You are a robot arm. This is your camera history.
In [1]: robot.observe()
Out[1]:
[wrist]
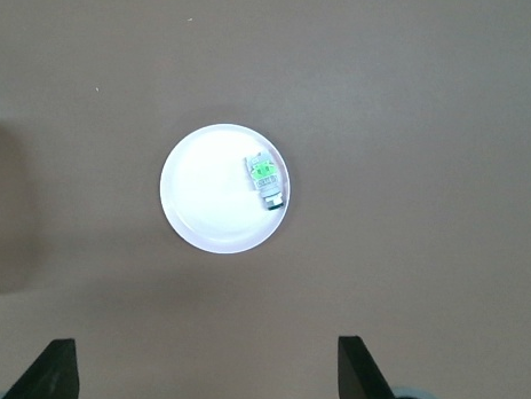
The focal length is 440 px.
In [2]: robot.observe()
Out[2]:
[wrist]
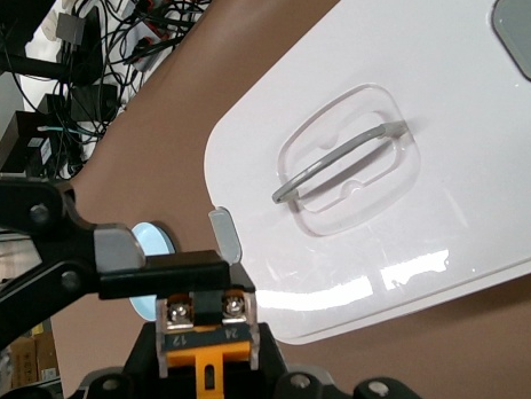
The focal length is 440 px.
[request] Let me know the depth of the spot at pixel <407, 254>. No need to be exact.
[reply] 32 cm
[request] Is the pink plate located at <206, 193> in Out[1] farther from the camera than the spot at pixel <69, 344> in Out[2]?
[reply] No
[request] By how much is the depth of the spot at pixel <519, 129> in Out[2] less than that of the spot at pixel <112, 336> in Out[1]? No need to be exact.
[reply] 39 cm
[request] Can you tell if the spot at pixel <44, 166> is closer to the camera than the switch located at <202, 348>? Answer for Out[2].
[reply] No
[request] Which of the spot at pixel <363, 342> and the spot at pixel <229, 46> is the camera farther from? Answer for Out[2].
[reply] The spot at pixel <229, 46>
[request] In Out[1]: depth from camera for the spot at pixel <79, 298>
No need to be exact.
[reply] 65 cm
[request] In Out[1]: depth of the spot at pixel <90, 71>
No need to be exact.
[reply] 62 cm
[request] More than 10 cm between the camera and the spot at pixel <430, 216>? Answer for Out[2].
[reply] Yes
